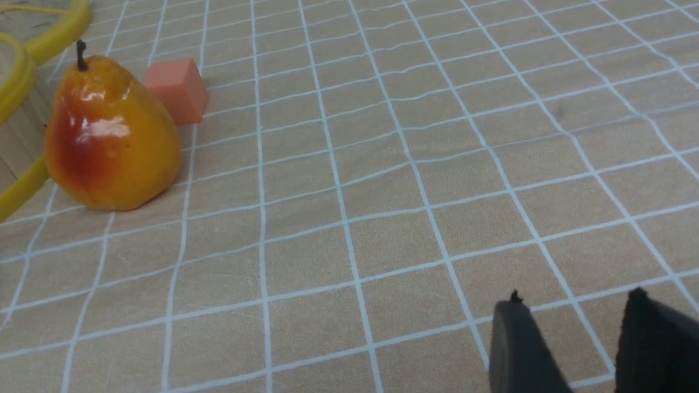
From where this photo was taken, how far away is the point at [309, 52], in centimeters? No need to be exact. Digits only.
47
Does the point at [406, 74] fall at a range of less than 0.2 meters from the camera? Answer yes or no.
No.
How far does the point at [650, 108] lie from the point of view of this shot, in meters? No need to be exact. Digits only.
0.34
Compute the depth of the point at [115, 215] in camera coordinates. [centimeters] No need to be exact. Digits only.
35
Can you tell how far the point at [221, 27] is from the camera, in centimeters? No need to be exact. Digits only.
54
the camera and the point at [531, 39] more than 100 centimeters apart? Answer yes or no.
No.
